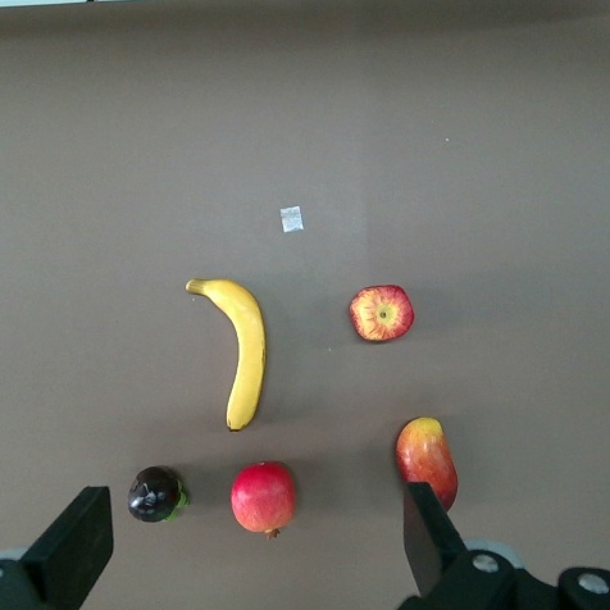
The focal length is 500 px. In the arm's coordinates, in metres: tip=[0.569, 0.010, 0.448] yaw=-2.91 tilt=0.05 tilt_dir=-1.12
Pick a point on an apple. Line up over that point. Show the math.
Apple: pixel (382, 314)
Where the gripper would land: (288, 342)
Gap right in the image ≈ 0.107 m
Gap up in the image ≈ 0.036 m
Image right, in the arm's axes = (cos(yaw), sin(yaw)) = (cos(-2.91), sin(-2.91)) = (-0.973, -0.230)
Image up, in the arm's axes = (-sin(yaw), cos(yaw)) = (0.230, -0.973)
Move = gap right × image right + gap up × image up = 0.107 × (-0.973, -0.230) + 0.036 × (0.230, -0.973) = (-0.096, -0.060) m
Target = tip + move = (0.569, 0.010) + (-0.096, -0.060) = (0.473, -0.050) m
Distance to move = √((-0.096)² + (-0.060)²) = 0.113 m
Lined up to begin with (within 0.02 m)? 0.113 ≥ 0.02, so no
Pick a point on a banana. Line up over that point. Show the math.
Banana: pixel (241, 350)
Where the gripper would land: (288, 342)
Gap right in the image ≈ -0.057 m
Gap up in the image ≈ -0.005 m
Image right, in the arm's axes = (cos(yaw), sin(yaw)) = (cos(-2.91), sin(-2.91)) = (-0.973, -0.230)
Image up, in the arm's axes = (-sin(yaw), cos(yaw)) = (0.230, -0.973)
Move = gap right × image right + gap up × image up = -0.057 × (-0.973, -0.230) + (-0.005) × (0.230, -0.973) = (0.054, 0.018) m
Target = tip + move = (0.569, 0.010) + (0.054, 0.018) = (0.623, 0.028) m
Distance to move = √(0.054² + 0.018²) = 0.057 m
Lined up to begin with (within 0.02 m)? 0.057 ≥ 0.02, so no
